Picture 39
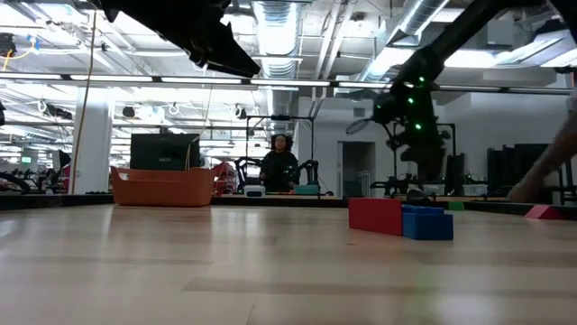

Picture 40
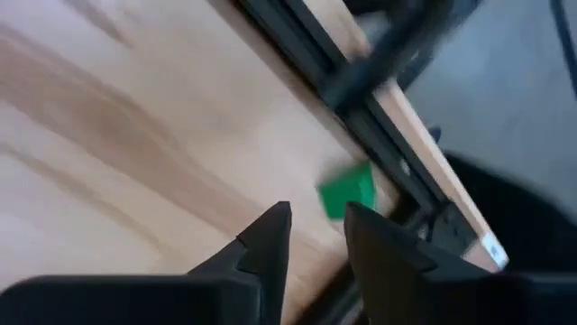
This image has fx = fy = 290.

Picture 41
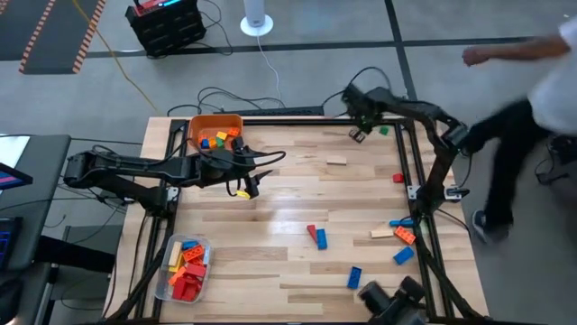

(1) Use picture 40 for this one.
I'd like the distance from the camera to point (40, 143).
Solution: 12.7 cm
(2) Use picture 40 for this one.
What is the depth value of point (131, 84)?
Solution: 13.3 cm
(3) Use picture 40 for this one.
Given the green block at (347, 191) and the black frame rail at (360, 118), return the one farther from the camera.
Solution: The green block
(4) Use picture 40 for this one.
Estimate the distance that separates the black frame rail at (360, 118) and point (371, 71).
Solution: 3.0 cm
